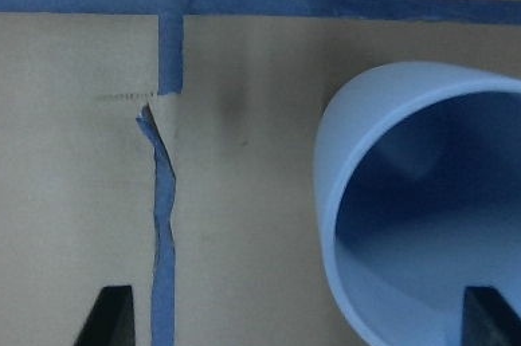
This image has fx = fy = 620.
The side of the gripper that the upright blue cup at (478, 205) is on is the right.
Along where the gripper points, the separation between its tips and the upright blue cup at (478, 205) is 6.8 cm.
